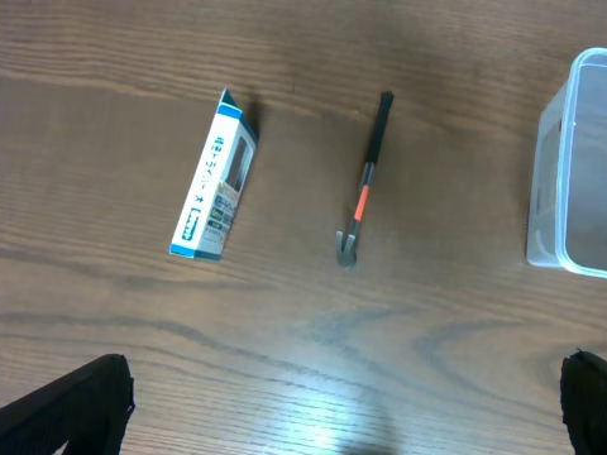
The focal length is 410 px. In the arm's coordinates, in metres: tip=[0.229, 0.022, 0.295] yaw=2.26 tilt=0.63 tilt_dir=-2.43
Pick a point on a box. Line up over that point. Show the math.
Box: at (230, 147)
Spot straight below the gripper: (360, 317)
Gap right in the image ~ -0.112 m
Gap up in the image ~ 0.144 m
Image right, in the arm's axes = (cos(yaw), sin(yaw)) = (cos(2.26), sin(2.26)) = (-0.636, 0.772)
Image up, in the arm's axes = (-sin(yaw), cos(yaw)) = (-0.772, -0.636)
Move = gap right * image right + gap up * image up = -0.112 * (-0.636, 0.772) + 0.144 * (-0.772, -0.636) = (-0.040, -0.178) m
Goal = tip + move = (0.229, 0.022) + (-0.040, -0.178) = (0.189, -0.156) m
Distance to move = sqrt((-0.040)**2 + (-0.178)**2) = 0.182 m
Already lined up (within 0.02 m)? 0.182 >= 0.02, so no
